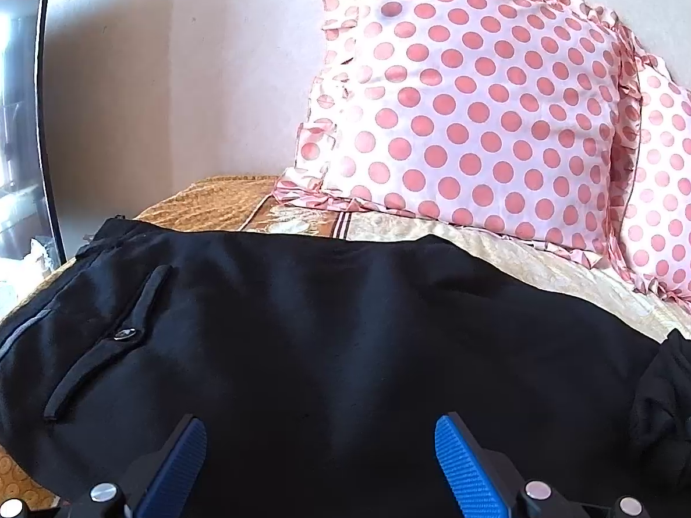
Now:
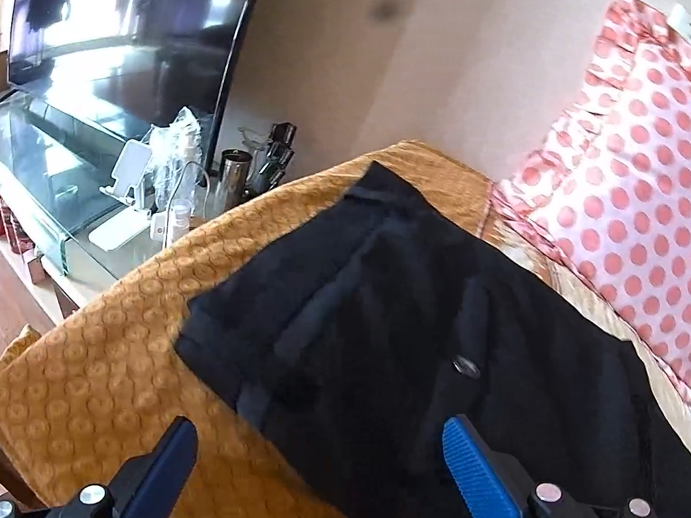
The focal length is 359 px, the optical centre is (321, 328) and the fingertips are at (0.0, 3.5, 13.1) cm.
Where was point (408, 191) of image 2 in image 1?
[130, 228]
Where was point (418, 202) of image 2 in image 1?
[139, 233]
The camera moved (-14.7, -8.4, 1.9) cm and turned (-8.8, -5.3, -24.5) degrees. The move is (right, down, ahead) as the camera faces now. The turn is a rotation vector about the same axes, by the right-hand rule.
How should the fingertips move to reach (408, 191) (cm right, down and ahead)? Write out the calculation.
Same point in image 1: (130, 228)
Lens distortion: too large to triangulate
Depth ≈ 24.6 cm
Right of the camera ≈ 6.4 cm
Down from the camera ≈ -10.1 cm
From the fingertips = (right, down, depth) − fingertips = (6.4, -10.1, 24.6) − (0.0, 3.5, 13.1) = (6.4, -13.6, 11.5) cm
If I closed now, would that point be between the fingertips? no
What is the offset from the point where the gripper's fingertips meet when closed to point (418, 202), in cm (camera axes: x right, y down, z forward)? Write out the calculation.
Same point in image 1: (139, 233)
Lens distortion: too large to triangulate
Depth ≈ 24.1 cm
Right of the camera ≈ 7.0 cm
Down from the camera ≈ -9.1 cm
From the fingertips = (right, down, depth) − fingertips = (7.0, -9.1, 24.1) − (0.0, 3.5, 13.1) = (7.0, -12.6, 11.0) cm
If I closed now, would that point be between the fingertips? no
